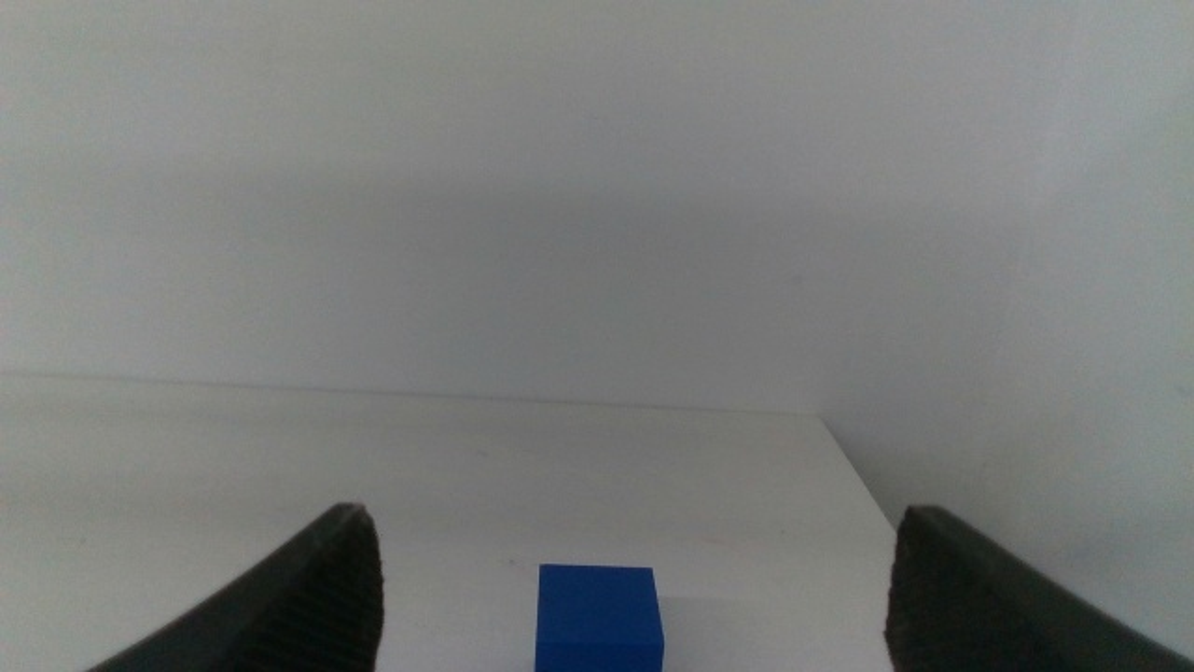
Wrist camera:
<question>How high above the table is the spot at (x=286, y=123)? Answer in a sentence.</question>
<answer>Its height is 20.0 centimetres.</answer>
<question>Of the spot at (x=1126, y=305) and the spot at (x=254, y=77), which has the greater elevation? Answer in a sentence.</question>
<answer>The spot at (x=254, y=77) is higher.</answer>
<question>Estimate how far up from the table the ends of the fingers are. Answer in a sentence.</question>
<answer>The drop is 19.6 centimetres.</answer>
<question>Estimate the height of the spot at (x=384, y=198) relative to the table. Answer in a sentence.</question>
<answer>Its height is 15.2 centimetres.</answer>
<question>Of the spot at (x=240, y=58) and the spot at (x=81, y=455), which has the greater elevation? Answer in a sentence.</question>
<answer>The spot at (x=240, y=58) is higher.</answer>
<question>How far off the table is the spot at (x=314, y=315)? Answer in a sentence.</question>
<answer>It's 5.8 centimetres up.</answer>
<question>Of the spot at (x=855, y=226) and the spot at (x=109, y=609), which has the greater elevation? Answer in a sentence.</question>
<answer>The spot at (x=855, y=226) is higher.</answer>
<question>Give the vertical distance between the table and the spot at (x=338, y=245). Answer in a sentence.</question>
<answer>Its height is 11.5 centimetres.</answer>
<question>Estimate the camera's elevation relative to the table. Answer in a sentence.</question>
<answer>It's 26.2 centimetres up.</answer>
